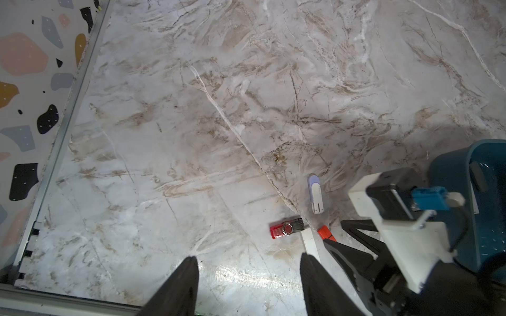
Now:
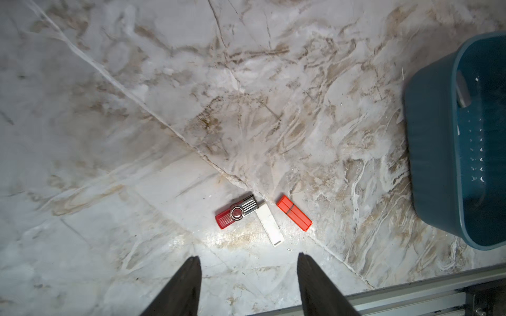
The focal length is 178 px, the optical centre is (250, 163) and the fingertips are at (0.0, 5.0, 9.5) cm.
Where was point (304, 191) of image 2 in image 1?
[341, 227]
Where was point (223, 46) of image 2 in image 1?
[297, 111]
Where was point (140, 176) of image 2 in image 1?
[224, 183]
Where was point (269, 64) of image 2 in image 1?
[326, 128]
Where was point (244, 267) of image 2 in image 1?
[283, 279]
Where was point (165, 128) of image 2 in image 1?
[249, 155]
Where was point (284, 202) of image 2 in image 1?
[324, 231]
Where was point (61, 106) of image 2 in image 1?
[191, 127]
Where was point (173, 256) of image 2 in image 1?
[231, 251]
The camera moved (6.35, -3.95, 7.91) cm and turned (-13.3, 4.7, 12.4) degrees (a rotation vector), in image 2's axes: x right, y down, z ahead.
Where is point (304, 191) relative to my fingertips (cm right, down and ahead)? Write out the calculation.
Match in image 1: (341, 227)
Lens distortion: small, but non-square pixels can throw off triangulation
Estimated depth ≈ 24.5 cm
Right of the camera ≈ 7.5 cm
Down from the camera ≈ 3.6 cm
From the fingertips = (right, down, depth) - fingertips = (7.5, 3.6, 24.5) - (0.0, 5.0, 9.5) = (7.5, -1.4, 15.0) cm
Would closing now pinch that exact spot? no
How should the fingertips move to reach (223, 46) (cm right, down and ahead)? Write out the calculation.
Match in image 1: (297, 111)
Lens distortion: small
Corrected for the turn = (297, 111) rotated by (13.3, -4.7, -12.4) degrees = (268, 55)
Parallax in x = 268 - 223 = 45 px
Pixels from centre = 268 - 250 = 18 px
Depth = (focal length × move right - pixels from centre × move ahead) / parallax = (178 × 6.35 - 18 × 7.91) / 45 = (1130.3 - 142.38) / 45 = 987.92 / 45 = 22.0 cm
Right of the camera ≈ -3.3 cm
Down from the camera ≈ -13.6 cm
From the fingertips = (right, down, depth) - fingertips = (-3.3, -13.6, 22.0) - (0.0, 5.0, 9.5) = (-3.3, -18.6, 12.5) cm
Would closing now pinch that exact spot? no
